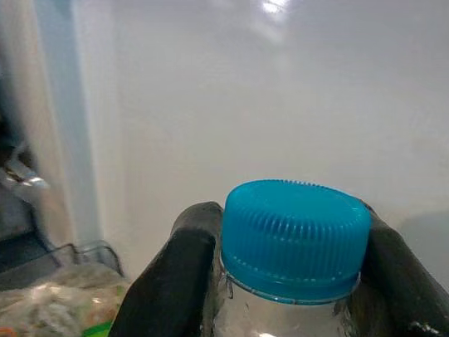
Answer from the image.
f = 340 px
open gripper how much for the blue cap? Close to 30 millimeters.
